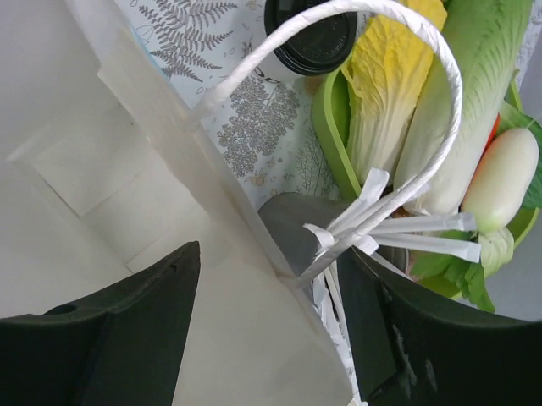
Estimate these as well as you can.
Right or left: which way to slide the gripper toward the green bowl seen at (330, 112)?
Right, as far as I can tell.
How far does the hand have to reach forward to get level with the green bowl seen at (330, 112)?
Approximately 217 mm.
